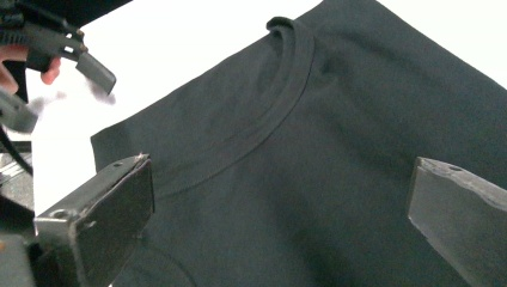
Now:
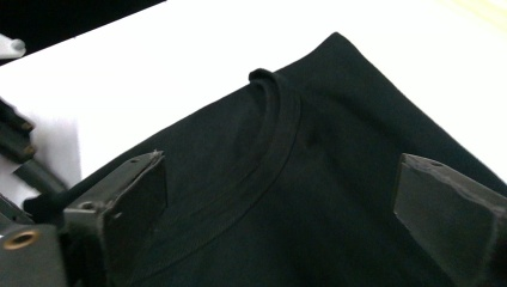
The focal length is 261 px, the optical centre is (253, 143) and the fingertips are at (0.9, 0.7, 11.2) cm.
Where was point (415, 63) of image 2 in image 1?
out of view
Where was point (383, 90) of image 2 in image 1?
[388, 22]
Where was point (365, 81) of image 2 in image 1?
[373, 17]
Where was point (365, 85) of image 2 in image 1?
[373, 20]
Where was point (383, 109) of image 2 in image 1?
[389, 38]
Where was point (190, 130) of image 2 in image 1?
[214, 79]
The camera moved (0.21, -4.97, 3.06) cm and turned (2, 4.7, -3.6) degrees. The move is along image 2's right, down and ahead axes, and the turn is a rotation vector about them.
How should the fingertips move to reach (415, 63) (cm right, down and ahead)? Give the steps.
Same point in image 1: out of view, so can't triangulate
Depth ≈ 24.1 cm
Right of the camera ≈ 15.2 cm
Down from the camera ≈ -7.4 cm
Offset = (right, down, depth) - fingertips = (15.2, -7.4, 24.1) - (0.9, 0.7, 11.2) = (14.3, -8.1, 12.9) cm
Is that point where the fingertips would close? no
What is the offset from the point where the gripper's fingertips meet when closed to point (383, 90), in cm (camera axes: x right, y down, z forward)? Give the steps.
Same point in image 1: (388, 22)
Lens distortion: small
With the camera's turn undone = (388, 22) rotated by (-2, -4.7, 3.6) degrees = (367, 45)
Parallax in y = 45 - 90 = -45 px
Pixels from centre = 45 - 143 = -98 px
Depth = (focal length * move down - pixels from centre * move ahead) / parallax = (261 * (-4.97) - (-98) * 3.06) / (-45) = (-1297.17 - (-299.88)) / (-45) = -997.29 / (-45) = 22.2 cm
Right of the camera = (x - centre x) * depth / focal length = (383 - 253) * 22.2 / 261 = 11.1 cm
Down from the camera = (y - centre y) * depth / focal length = (90 - 143) * 22.2 / 261 = -4.5 cm
Offset = (right, down, depth) - fingertips = (11.1, -4.5, 22.2) - (0.9, 0.7, 11.2) = (10.2, -5.2, 11.0) cm
Is that point where the fingertips would close? no
